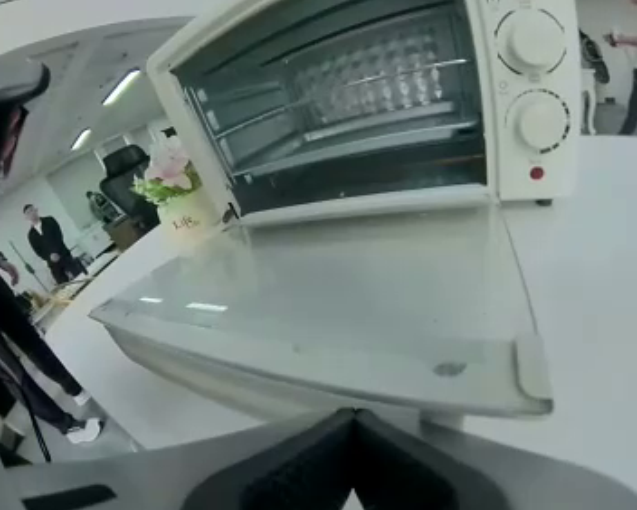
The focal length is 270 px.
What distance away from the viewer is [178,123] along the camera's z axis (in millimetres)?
319

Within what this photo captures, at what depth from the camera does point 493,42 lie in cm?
15.4

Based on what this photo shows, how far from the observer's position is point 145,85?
441.2 centimetres

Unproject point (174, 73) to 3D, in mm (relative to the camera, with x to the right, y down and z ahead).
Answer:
(-176, -219, 287)

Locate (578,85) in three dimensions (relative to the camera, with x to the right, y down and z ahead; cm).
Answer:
(19.6, -14.1, 14.2)

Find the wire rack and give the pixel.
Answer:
[370,93]

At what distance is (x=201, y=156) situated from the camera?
0.343m

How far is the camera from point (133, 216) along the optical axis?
1838 millimetres

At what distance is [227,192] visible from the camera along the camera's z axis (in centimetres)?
37.1

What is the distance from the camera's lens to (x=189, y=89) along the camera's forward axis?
0.307m

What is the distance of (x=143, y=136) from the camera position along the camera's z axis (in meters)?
7.194
